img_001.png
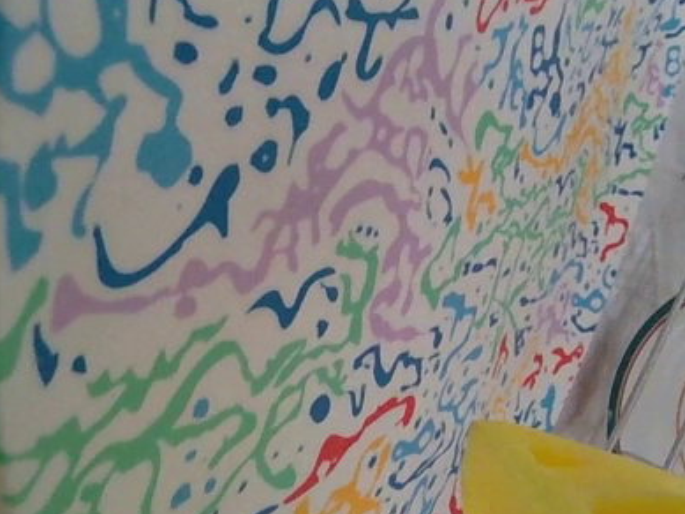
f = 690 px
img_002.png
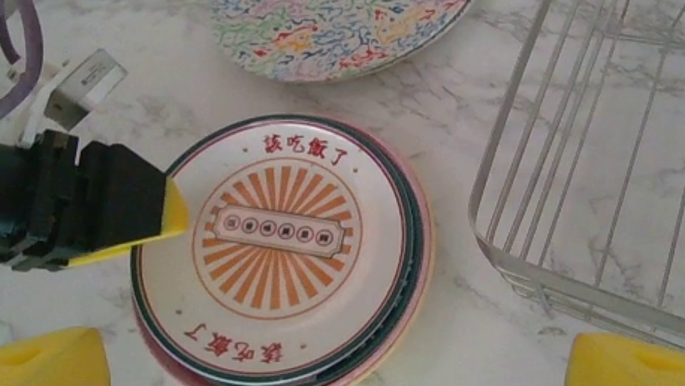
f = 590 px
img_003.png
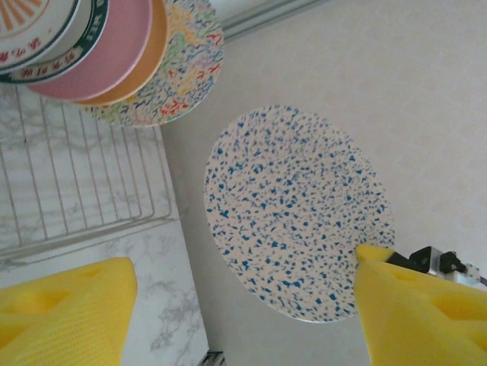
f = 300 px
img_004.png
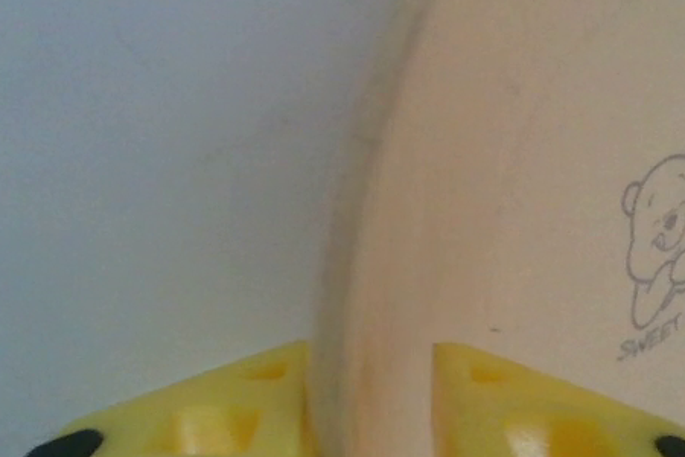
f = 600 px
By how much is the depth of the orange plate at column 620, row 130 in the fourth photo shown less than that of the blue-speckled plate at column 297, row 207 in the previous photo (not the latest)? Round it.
9 in.
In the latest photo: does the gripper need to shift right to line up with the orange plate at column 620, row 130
Yes.
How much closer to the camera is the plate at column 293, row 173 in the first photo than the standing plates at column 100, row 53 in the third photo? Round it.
9 in.
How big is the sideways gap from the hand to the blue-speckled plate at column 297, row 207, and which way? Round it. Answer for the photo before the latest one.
2 in to the right.
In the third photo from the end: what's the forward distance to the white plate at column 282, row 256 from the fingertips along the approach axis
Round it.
Around 9 in.
